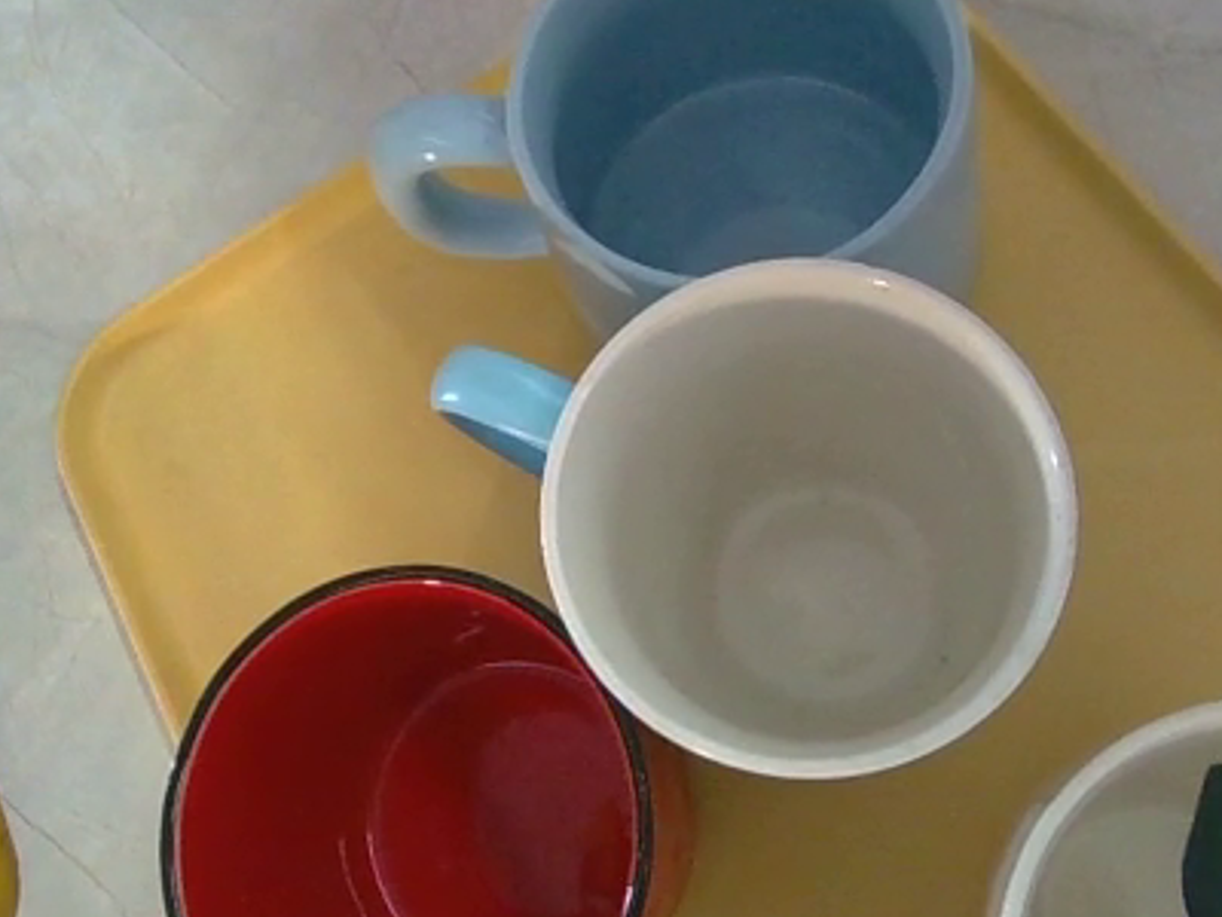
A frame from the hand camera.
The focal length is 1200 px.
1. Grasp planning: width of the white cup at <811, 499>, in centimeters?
Somewhere near 8 cm.
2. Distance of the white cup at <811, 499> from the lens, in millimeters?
Looks like 281 mm.
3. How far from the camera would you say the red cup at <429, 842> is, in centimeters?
The camera is 28 cm from the red cup at <429, 842>.
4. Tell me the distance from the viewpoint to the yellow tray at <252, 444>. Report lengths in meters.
I'd estimate 0.33 m.
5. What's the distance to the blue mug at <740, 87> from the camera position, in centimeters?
It's roughly 32 cm from the lens.
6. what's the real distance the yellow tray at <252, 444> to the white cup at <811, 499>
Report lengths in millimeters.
Approximately 151 mm.
